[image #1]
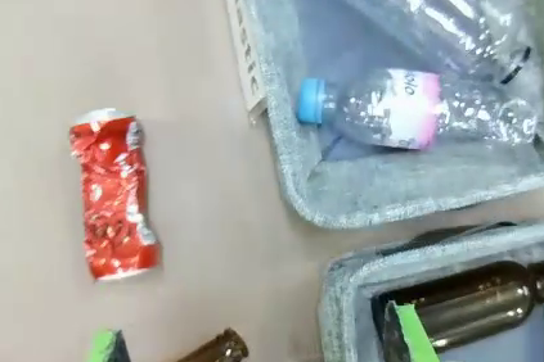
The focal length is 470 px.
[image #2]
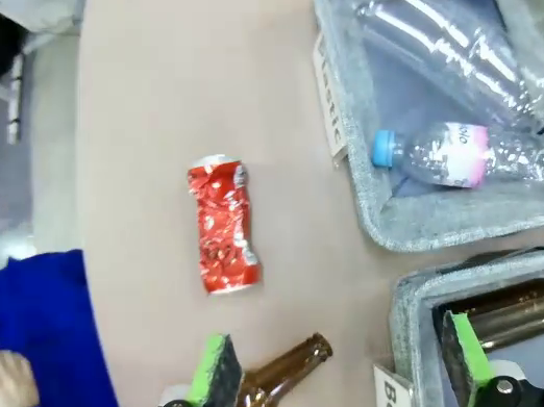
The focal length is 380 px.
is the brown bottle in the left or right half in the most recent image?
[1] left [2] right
2
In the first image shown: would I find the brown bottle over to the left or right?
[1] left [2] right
2
